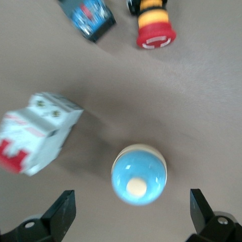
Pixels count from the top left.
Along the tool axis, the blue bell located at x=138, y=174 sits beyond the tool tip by 3.0 centimetres.
